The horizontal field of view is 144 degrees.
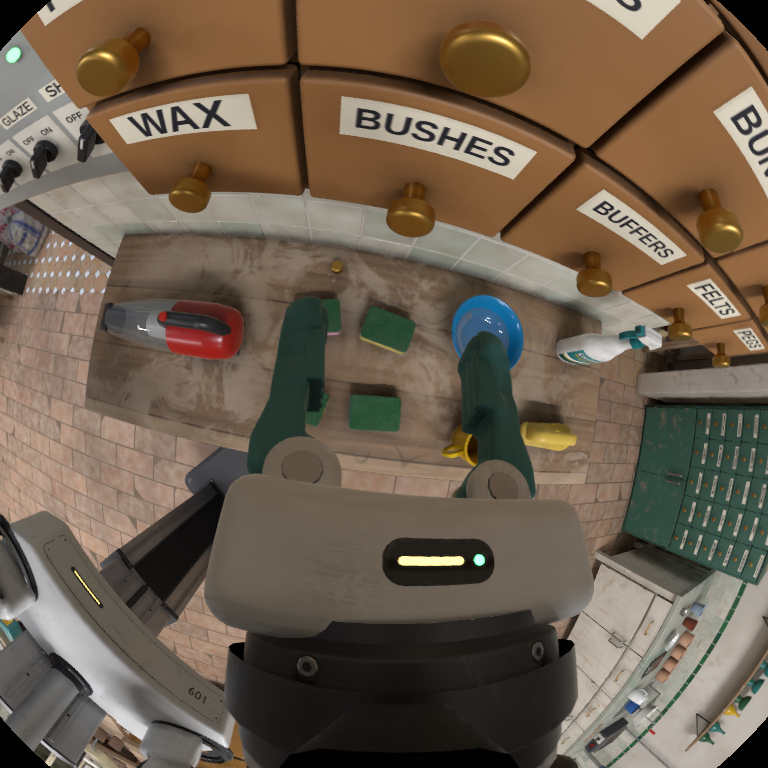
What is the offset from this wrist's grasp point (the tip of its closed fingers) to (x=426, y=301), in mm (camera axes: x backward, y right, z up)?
(-493, 82, 152)

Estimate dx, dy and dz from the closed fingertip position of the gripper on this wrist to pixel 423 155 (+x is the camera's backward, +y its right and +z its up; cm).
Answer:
(0.2, 1.4, 9.2)

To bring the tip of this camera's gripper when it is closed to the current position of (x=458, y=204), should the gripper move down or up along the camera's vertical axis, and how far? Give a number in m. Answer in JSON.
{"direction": "up", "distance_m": 0.086}

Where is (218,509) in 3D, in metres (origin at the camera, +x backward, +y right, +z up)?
(-0.999, -0.641, -0.486)

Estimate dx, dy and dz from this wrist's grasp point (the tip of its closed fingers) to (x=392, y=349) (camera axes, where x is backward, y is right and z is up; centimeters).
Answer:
(-45.9, 1.1, 4.7)

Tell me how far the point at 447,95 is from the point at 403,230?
0.252 feet

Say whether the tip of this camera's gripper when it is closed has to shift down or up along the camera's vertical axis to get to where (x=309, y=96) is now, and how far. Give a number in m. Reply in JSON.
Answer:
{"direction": "up", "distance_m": 0.102}

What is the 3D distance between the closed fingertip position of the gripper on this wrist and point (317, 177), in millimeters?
112

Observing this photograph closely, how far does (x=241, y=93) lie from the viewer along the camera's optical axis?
0.260ft

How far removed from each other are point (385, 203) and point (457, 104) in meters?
0.087

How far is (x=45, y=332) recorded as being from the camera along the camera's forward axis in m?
1.134

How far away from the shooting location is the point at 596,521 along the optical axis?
1.641 meters

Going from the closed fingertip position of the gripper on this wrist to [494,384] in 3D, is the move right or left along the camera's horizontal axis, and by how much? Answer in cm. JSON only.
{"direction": "right", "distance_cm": 3.3}

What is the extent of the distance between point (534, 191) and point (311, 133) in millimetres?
117

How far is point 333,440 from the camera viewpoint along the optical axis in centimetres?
57.9

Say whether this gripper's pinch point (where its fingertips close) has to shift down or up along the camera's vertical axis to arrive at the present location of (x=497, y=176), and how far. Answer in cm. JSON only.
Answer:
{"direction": "up", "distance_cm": 8.6}

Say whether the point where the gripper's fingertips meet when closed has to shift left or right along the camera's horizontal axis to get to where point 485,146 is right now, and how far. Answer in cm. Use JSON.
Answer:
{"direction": "right", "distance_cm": 4.0}

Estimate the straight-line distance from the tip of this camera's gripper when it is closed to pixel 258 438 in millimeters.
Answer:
71

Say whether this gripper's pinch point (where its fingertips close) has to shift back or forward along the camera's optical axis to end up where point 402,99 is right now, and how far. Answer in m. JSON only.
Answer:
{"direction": "back", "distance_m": 0.036}

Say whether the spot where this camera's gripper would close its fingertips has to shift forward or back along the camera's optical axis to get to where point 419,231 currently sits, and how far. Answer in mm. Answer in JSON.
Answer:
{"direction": "forward", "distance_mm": 27}
